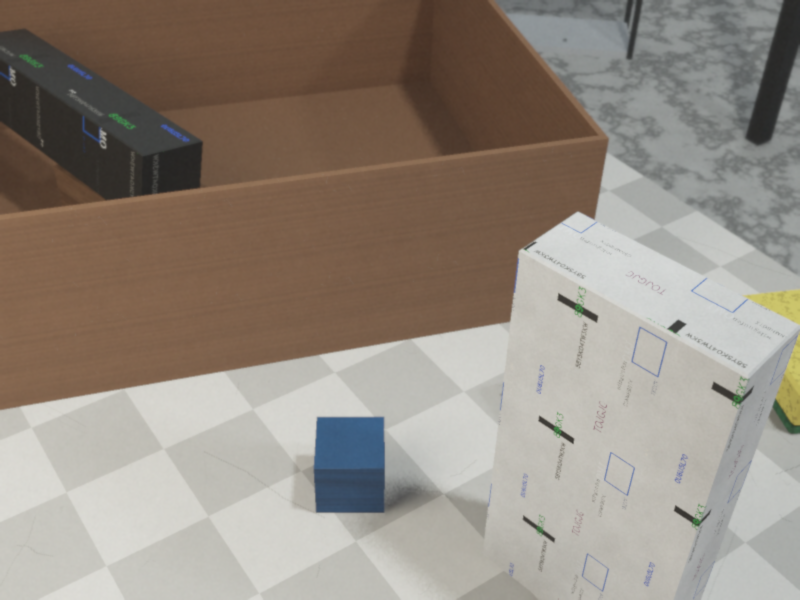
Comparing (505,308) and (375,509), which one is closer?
(375,509)

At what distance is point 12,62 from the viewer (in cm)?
62.5

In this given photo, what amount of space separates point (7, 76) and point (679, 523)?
1.597ft

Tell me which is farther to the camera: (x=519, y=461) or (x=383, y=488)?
(x=383, y=488)

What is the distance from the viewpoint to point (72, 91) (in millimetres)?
604

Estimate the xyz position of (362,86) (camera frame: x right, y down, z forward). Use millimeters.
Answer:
(-30, -172, 813)

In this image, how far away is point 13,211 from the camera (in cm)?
67.4

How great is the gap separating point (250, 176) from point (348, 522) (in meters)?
0.31

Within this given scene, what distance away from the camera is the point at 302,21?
0.77 m

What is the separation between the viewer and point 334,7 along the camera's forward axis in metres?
0.76

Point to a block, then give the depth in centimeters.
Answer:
[349,464], 47.2 centimeters

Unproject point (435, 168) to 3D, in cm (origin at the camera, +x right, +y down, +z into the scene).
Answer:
(1.8, -6.7, 51.7)

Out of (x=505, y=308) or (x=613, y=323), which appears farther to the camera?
(x=505, y=308)

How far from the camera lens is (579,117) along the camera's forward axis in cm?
55.8

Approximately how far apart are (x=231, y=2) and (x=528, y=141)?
0.26 meters

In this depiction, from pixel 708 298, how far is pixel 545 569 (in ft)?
0.53

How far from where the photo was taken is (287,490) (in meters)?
0.50

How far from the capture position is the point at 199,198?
490 mm
